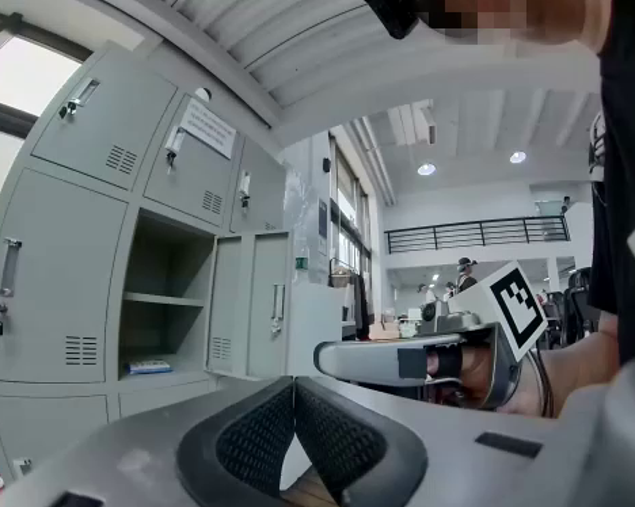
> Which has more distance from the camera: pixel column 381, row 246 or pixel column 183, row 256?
Pixel column 381, row 246
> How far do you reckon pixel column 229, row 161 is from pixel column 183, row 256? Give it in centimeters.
About 41.2 centimeters
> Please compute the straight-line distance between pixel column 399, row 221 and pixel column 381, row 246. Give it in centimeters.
About 115.6 centimeters
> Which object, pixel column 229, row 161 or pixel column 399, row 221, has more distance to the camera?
Pixel column 399, row 221
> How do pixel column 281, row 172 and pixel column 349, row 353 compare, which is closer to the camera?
Pixel column 349, row 353
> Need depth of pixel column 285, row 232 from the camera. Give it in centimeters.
About 55.7 centimeters
